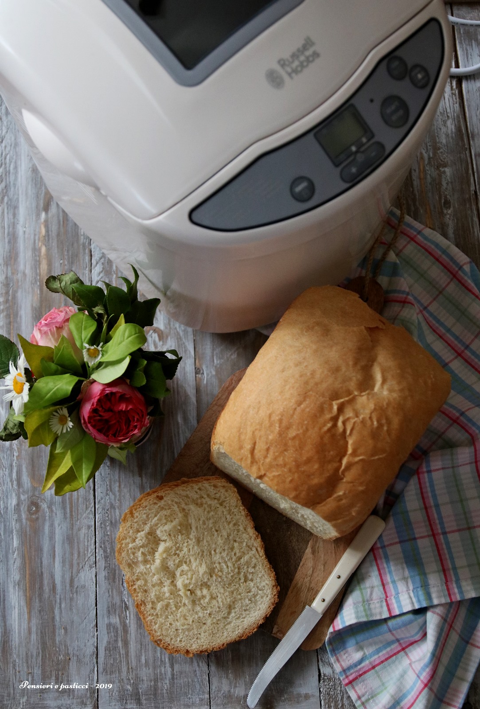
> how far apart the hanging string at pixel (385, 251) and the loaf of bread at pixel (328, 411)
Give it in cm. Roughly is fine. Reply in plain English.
Somewhere around 18 cm.
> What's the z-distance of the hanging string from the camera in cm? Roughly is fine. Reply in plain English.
Estimated at 69 cm.
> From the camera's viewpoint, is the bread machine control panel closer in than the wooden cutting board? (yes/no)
yes
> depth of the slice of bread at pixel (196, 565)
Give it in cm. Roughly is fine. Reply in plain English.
About 67 cm from the camera.
